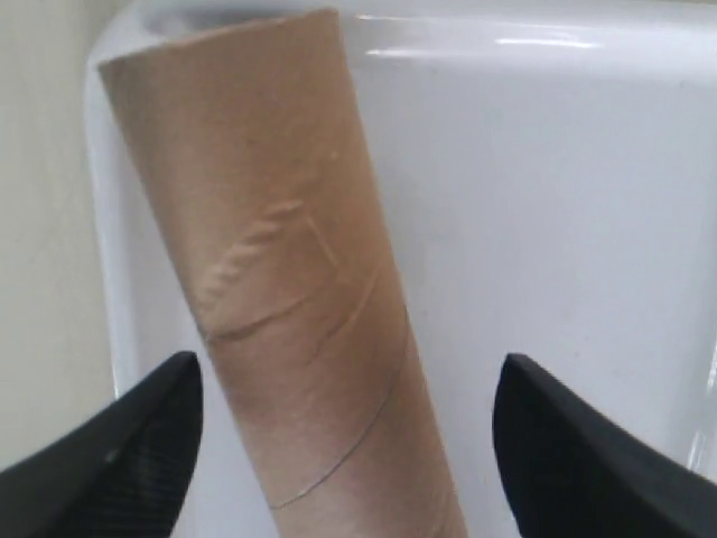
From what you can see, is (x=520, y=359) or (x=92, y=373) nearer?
(x=520, y=359)

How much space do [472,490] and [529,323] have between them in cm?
6.5

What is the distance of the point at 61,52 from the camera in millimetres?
140

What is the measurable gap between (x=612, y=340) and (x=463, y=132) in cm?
8.8

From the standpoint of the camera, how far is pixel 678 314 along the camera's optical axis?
18.6 cm

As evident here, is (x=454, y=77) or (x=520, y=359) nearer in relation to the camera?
(x=520, y=359)

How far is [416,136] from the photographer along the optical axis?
0.157 metres

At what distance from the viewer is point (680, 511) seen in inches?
2.53

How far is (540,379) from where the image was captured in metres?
0.104

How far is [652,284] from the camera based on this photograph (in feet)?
0.594

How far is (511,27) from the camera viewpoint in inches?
5.98

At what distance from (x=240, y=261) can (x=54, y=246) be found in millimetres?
76

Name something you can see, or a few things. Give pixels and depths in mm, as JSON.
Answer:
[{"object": "tray", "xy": [550, 224], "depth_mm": 170}, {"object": "tube", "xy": [291, 280], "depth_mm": 109}]

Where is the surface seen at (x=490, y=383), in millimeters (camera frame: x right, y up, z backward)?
(44, -46, -184)

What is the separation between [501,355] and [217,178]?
0.118 m

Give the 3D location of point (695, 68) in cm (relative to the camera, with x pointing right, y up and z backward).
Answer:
(9.8, 5.1, -16.1)

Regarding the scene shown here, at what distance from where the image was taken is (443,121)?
0.157m

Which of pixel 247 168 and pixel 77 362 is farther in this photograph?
pixel 77 362
